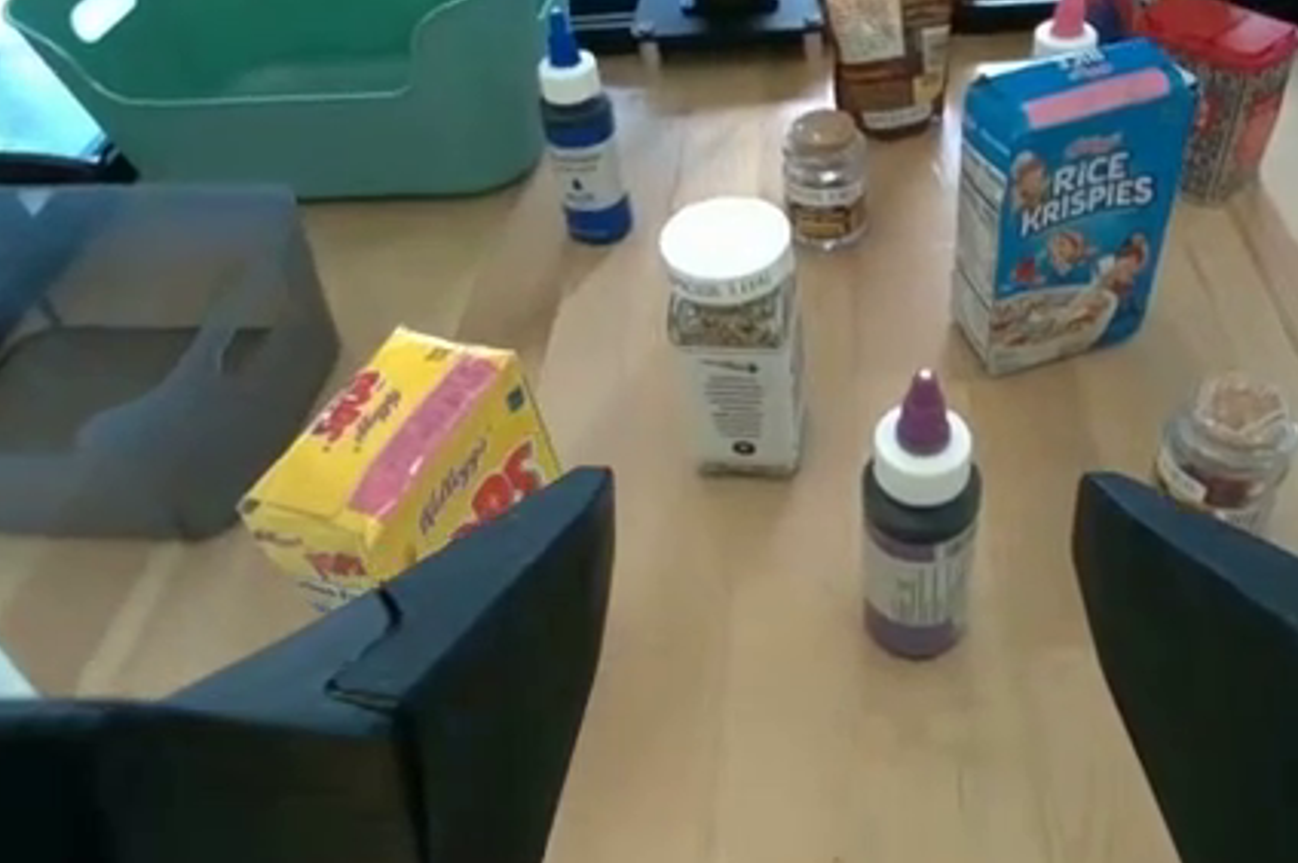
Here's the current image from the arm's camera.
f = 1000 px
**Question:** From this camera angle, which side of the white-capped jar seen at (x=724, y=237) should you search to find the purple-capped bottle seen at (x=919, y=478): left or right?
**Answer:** right

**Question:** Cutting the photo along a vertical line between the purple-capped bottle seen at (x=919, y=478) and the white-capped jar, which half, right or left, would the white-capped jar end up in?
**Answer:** left

